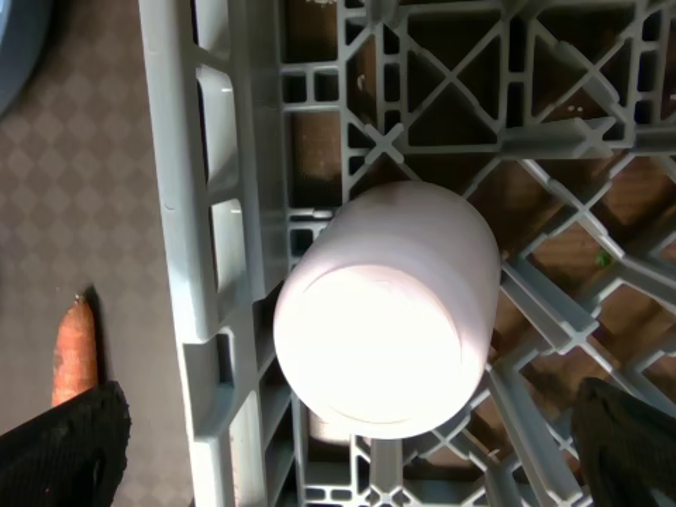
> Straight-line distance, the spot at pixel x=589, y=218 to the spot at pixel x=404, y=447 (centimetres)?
About 13.8 cm, straight-line.
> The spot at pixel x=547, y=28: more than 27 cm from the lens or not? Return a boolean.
false
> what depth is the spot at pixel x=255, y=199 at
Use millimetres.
Approximately 160 mm.
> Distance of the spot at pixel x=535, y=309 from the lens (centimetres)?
The depth is 14.9 cm.
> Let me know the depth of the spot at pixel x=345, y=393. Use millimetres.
The depth is 119 mm.
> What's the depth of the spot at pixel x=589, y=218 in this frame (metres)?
0.180 m, roughly.
